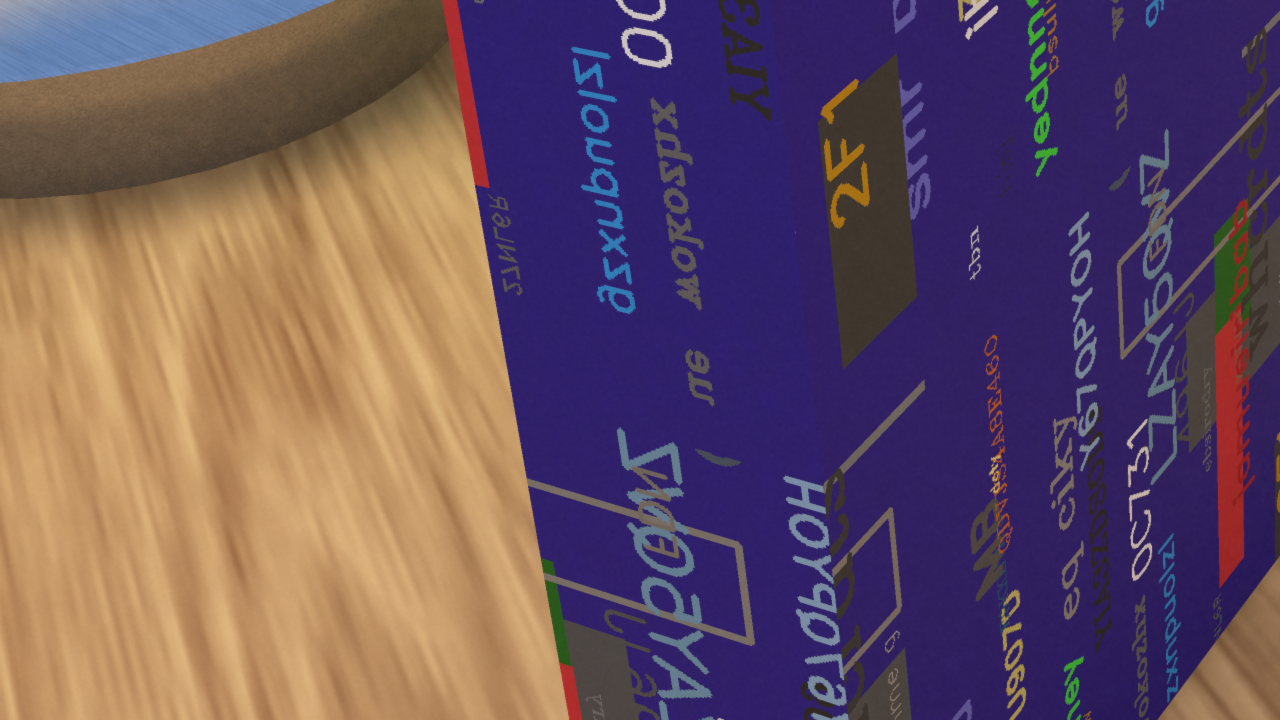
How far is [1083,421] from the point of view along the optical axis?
45.7 centimetres

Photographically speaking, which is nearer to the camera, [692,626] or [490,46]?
[490,46]

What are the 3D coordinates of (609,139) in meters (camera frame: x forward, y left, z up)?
(0.378, 0.004, 0.029)

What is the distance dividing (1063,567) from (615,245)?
11.5 centimetres

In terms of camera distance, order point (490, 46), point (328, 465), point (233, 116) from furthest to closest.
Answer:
point (233, 116), point (328, 465), point (490, 46)

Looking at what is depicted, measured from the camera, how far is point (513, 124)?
1.268 ft

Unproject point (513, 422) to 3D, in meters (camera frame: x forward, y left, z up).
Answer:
(0.621, 0.027, -0.013)

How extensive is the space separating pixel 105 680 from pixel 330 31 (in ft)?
0.69

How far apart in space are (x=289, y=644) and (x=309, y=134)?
0.704 feet

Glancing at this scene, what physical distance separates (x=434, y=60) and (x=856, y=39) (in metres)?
0.41

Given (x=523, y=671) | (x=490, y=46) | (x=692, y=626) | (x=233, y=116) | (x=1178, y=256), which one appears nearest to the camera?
(x=490, y=46)

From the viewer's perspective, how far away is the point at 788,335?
37.8cm

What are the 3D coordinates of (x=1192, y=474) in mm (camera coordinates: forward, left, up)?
(501, -96, -20)

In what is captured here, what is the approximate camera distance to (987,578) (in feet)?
1.44

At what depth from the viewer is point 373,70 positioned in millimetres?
744

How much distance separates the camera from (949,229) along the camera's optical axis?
1.323 feet

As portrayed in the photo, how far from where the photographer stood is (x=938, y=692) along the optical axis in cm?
43.4

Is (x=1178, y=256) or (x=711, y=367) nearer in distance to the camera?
(x=711, y=367)

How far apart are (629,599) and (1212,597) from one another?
0.473ft

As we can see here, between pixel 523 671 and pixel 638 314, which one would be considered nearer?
pixel 638 314

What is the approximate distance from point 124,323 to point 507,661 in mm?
171

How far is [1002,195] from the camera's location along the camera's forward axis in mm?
415

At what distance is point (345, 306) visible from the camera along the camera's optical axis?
671 mm
